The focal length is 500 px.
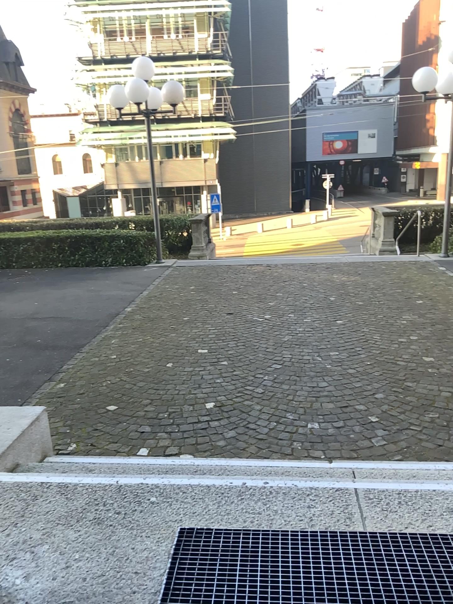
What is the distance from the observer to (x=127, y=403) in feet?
14.1

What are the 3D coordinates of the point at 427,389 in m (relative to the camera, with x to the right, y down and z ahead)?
(1.74, 0.81, 4.32)

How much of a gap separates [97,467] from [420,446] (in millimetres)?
2148

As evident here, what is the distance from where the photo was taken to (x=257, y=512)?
2.25 meters

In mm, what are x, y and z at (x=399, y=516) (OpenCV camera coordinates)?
(750, 958, 2166)

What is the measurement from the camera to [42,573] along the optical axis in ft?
6.41

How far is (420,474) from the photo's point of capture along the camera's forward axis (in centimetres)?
251

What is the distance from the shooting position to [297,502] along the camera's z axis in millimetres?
2307

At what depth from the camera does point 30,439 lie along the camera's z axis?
10.3 feet

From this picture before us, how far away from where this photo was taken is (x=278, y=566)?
1914mm

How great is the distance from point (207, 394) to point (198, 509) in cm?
216

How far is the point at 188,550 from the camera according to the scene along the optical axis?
6.62 ft

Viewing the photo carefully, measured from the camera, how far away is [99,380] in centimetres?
482

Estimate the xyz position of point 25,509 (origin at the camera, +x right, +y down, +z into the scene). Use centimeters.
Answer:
(-93, 100, 234)

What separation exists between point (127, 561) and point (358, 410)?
8.24 ft

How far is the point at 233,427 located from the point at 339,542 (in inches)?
73.4
